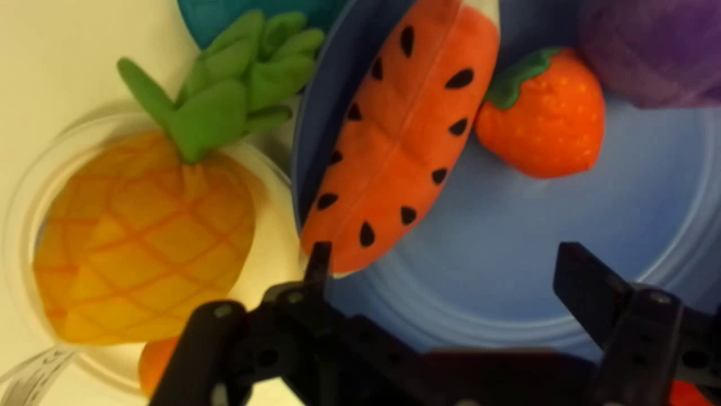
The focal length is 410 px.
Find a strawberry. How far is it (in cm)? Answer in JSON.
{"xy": [544, 118], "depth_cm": 17.1}
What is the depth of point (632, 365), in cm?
8.3
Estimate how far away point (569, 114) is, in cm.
16.8
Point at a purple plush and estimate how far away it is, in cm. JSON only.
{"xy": [648, 51], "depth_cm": 15.6}
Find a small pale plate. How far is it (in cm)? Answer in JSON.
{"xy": [23, 208], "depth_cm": 23.1}
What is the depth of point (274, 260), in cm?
23.6
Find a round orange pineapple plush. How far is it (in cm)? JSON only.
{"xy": [152, 242], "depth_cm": 15.5}
